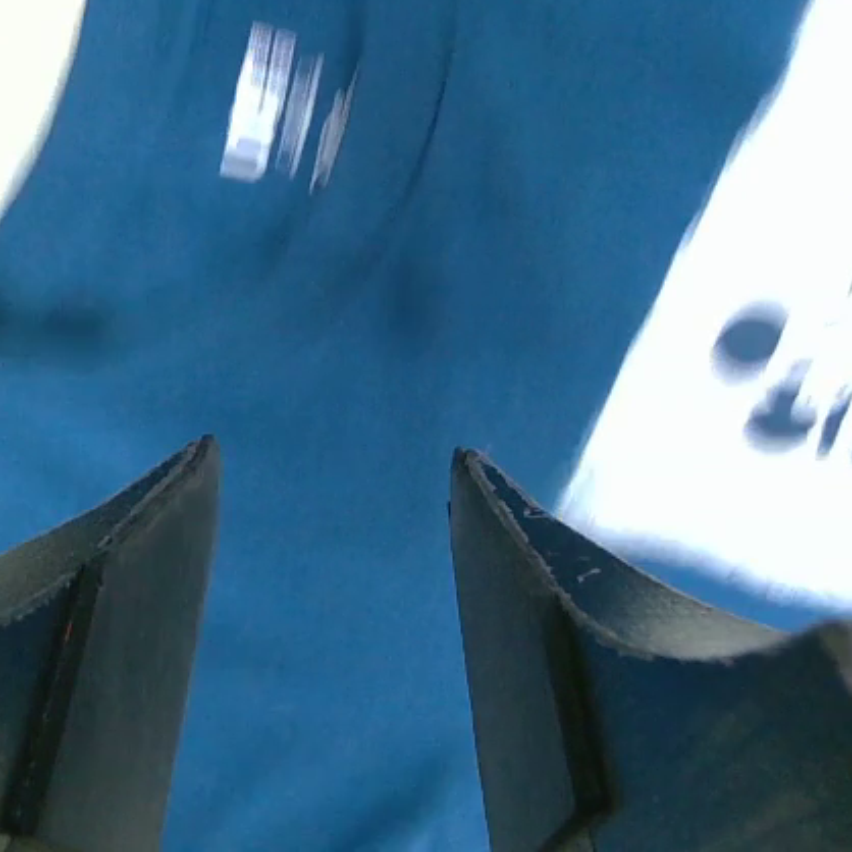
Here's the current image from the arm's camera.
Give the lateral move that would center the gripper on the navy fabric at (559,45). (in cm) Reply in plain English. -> To line the gripper up with the navy fabric, it needs to move 5.4 cm to the right.
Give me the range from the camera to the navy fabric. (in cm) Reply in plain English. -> The navy fabric is at a depth of 19.9 cm.
